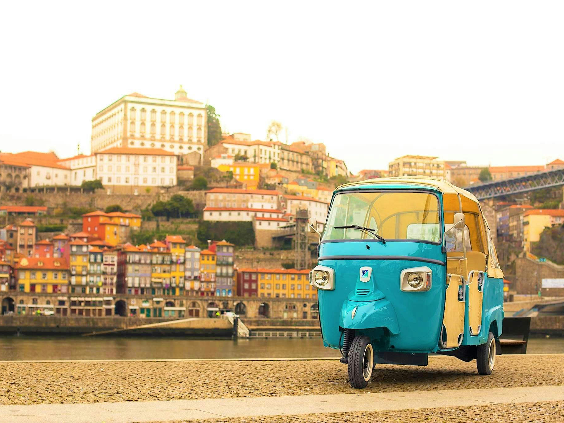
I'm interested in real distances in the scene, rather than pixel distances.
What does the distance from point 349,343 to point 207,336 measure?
70.1 metres

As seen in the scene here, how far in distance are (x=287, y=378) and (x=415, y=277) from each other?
2.29 m

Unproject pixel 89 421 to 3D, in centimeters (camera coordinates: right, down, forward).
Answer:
(-165, 180, 729)

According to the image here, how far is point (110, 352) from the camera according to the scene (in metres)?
49.6

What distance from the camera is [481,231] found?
11.7 metres

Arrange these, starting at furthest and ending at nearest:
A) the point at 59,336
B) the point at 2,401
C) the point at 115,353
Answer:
the point at 59,336, the point at 115,353, the point at 2,401

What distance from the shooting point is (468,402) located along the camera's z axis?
29.5 ft

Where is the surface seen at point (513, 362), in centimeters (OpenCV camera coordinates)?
(377, 247, 1392)

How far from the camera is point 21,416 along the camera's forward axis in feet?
24.5

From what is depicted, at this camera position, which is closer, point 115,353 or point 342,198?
point 342,198

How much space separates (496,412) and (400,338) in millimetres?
1870

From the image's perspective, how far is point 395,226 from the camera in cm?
1022

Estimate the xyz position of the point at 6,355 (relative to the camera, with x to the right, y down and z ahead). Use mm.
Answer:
(-14084, 7380, 43379)

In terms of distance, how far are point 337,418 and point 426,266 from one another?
269 centimetres

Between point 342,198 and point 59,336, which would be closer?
point 342,198

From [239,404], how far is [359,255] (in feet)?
7.90

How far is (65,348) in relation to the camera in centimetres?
5282

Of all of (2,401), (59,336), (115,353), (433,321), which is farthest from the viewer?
(59,336)

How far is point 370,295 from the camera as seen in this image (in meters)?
9.76

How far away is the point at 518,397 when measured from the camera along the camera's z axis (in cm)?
945

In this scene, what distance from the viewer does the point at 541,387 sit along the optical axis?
10474 millimetres

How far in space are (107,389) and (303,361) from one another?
4.77 m
